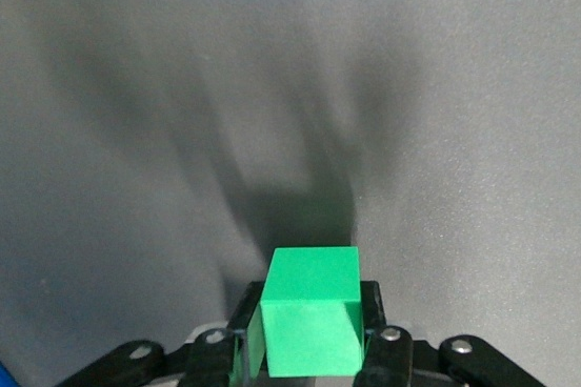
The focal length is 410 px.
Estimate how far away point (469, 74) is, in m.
0.149
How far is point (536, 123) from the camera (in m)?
0.154
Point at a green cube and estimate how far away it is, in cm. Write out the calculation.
Position in the image: (312, 310)
Opposite edges: (309, 248), (313, 375)
Size in pixels = √((313 − 309)² + (375 − 248)²) = 127 px
Actual size ≈ 4.7 cm
Distance = focal length × actual size ÷ size in pixels = 410 × 4.7 ÷ 127 = 15.2 cm
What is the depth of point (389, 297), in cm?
19.2
